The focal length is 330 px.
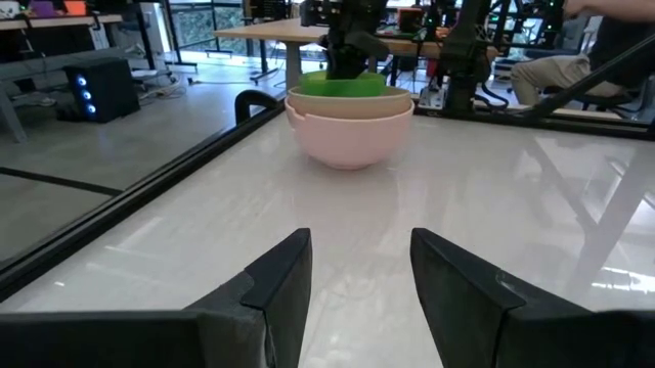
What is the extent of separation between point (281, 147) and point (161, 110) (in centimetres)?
276.4

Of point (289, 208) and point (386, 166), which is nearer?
point (289, 208)

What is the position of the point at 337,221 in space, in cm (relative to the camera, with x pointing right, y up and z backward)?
(0.8, -4.1, -39.2)

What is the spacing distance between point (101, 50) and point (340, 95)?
3.310 m

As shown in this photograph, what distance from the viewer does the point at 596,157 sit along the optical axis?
54.0 centimetres

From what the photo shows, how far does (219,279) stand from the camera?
31.4cm

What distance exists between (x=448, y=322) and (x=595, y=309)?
0.301 meters

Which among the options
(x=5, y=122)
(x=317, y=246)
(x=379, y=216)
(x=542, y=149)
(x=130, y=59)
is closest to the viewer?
(x=317, y=246)

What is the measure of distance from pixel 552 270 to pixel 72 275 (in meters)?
0.470

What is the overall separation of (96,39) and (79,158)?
140.3 cm

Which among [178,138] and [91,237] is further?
[178,138]

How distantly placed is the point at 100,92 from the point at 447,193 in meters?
3.010

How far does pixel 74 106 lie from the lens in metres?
2.713

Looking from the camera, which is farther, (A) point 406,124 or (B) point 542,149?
(B) point 542,149

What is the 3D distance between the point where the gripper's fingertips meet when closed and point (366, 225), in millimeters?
280

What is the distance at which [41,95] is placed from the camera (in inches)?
109.48

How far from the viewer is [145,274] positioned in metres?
0.319

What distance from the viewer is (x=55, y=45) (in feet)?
8.427

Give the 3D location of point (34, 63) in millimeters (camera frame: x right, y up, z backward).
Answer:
(-2151, 892, -2384)

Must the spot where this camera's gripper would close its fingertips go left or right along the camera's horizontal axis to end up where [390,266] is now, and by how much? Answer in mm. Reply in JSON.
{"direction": "right", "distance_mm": 50}

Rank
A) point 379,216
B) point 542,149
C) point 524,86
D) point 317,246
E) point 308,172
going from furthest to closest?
point 524,86 → point 542,149 → point 308,172 → point 379,216 → point 317,246

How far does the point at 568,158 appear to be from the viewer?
0.535 meters

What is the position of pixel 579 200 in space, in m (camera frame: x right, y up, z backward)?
(0.328, -0.019, -0.430)

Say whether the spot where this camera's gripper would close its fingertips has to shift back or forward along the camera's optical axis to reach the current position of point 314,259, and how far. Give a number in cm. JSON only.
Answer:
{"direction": "forward", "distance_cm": 22.9}

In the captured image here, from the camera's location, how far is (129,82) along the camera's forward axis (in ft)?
9.179

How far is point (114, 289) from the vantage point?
0.303 metres

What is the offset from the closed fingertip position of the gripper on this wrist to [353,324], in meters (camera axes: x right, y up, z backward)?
(0.009, -0.095, -0.164)
